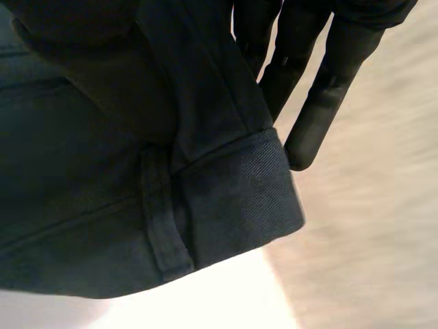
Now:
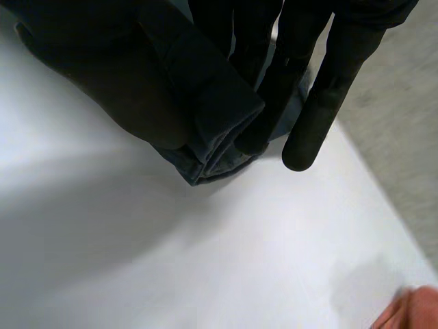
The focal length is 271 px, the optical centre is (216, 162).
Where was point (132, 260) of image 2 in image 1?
out of view
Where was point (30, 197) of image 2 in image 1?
out of view
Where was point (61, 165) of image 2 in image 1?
out of view
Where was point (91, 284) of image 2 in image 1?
out of view
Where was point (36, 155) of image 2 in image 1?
out of view
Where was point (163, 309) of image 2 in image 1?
out of view
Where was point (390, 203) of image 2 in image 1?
[272, 269]
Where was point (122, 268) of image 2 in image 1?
out of view
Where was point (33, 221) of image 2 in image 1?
out of view
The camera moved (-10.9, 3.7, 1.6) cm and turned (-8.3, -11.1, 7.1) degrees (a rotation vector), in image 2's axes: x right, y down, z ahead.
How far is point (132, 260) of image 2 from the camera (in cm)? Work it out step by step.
Match in image 1: out of view, so can't triangulate
Depth by eye ~ 16.4 cm
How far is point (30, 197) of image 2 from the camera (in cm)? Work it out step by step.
Match in image 1: out of view, so can't triangulate
Depth by eye ~ 14.5 cm
